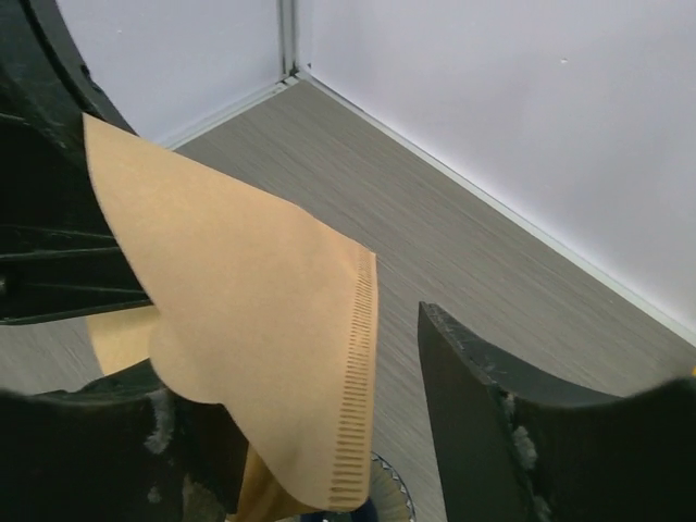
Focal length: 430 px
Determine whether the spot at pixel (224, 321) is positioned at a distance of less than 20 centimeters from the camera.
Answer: Yep.
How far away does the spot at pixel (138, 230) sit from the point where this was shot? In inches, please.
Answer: 4.1 inches.
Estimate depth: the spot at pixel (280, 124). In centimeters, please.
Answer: 75.1 centimeters.
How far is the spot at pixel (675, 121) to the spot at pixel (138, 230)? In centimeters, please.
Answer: 57.8 centimeters.
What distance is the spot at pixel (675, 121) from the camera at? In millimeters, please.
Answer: 474 millimeters.
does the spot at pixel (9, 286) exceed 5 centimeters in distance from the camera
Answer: Yep.
